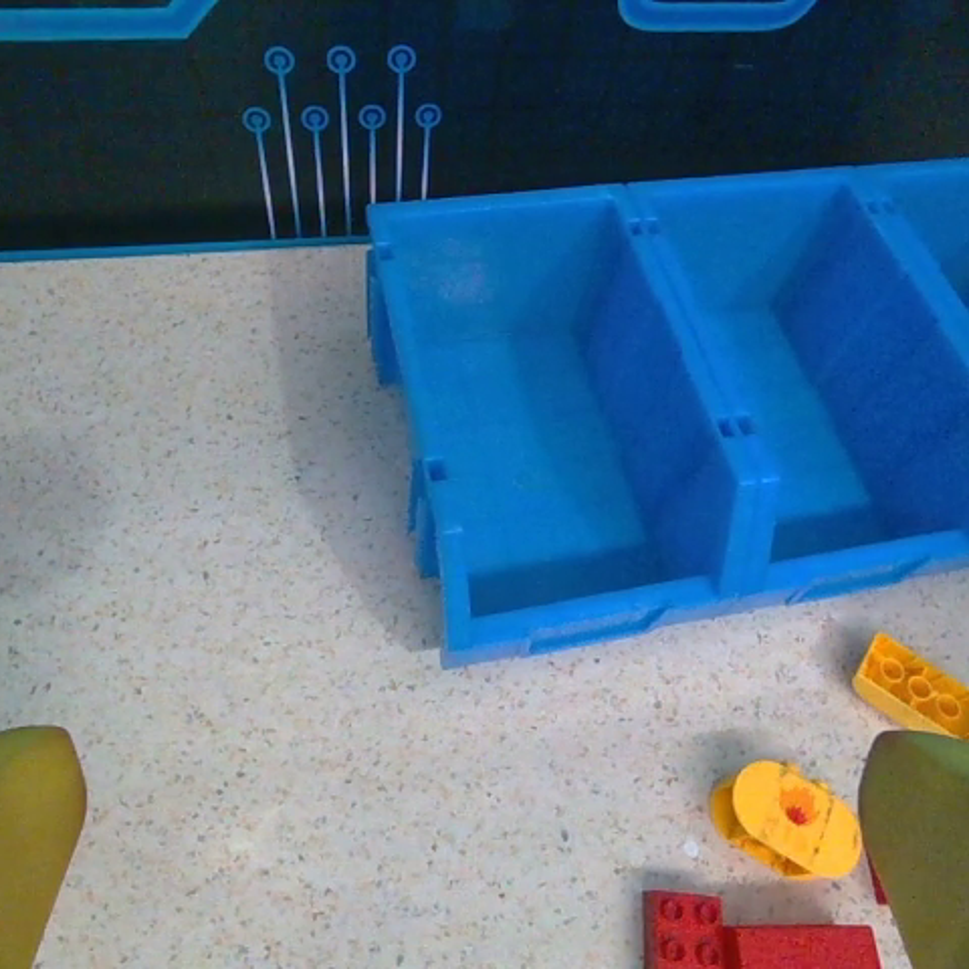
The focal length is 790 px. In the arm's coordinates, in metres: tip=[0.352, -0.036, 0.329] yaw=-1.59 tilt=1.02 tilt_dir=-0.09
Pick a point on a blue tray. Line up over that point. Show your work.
Blue tray: pixel (701, 394)
Going straight down, the gripper lands at: (393, 907)
Error right in the image ≈ 0.138 m
Error up in the image ≈ 0.220 m
Image right, in the arm's axes = (cos(yaw), sin(yaw)) = (cos(-1.59), sin(-1.59)) = (-0.019, -1.000)
Image up, in the arm's axes = (-sin(yaw), cos(yaw)) = (1.000, -0.019)
Move = error right × image right + error up × image up = 0.138 × (-0.019, -1.000) + 0.220 × (1.000, -0.019) = (0.217, -0.142) m
Target = tip + move = (0.352, -0.036) + (0.217, -0.142) = (0.569, -0.178) m
Distance to move = √(0.217² + (-0.142)²) = 0.259 m
Lined up to begin with (within 0.02 m)? 0.259 ≥ 0.02, so no
